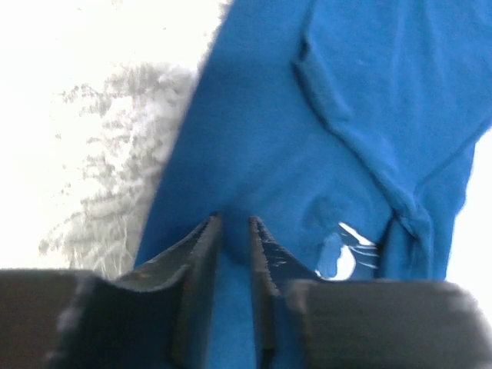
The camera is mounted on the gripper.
Input: Is the separation between the blue cloth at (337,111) and the tool tip below 0.1 metres? Write 1 for yes and 0 for no.
Output: 1
